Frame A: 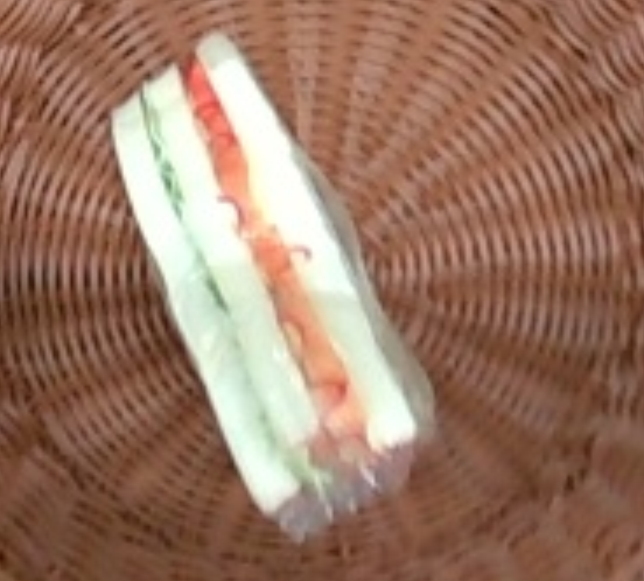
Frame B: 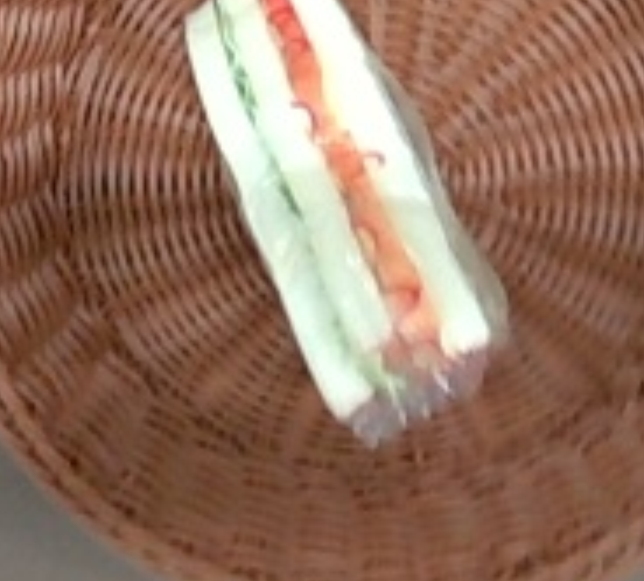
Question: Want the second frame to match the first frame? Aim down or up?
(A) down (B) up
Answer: (B) up

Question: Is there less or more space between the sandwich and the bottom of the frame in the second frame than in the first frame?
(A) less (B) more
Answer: (B) more

